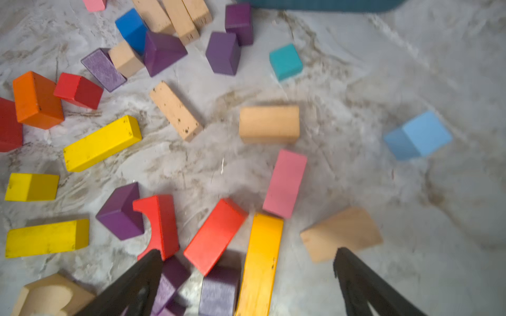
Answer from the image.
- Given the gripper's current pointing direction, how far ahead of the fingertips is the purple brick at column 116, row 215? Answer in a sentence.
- Looking down the gripper's axis, the fingertips are behind the purple brick at column 116, row 215 by 7.2 centimetres.
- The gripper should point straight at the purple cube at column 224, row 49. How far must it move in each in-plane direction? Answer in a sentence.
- Getting the TCP in line with the purple cube at column 224, row 49 takes 3.0 centimetres left and 9.9 centimetres up.
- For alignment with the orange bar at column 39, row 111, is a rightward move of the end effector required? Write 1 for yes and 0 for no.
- 0
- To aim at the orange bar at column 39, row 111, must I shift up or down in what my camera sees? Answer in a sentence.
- Seen from the hand camera, aiming at the orange bar at column 39, row 111 calls for a shift up.
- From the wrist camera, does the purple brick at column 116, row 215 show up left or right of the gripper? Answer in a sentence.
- To reach the purple brick at column 116, row 215, the hand has to go left.
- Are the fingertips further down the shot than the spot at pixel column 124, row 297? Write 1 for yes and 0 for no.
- 0.
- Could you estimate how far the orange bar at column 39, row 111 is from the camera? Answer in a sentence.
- In camera coordinates, the orange bar at column 39, row 111 has a depth of 21.4 centimetres.
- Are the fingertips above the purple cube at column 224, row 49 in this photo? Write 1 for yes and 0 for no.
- 0.
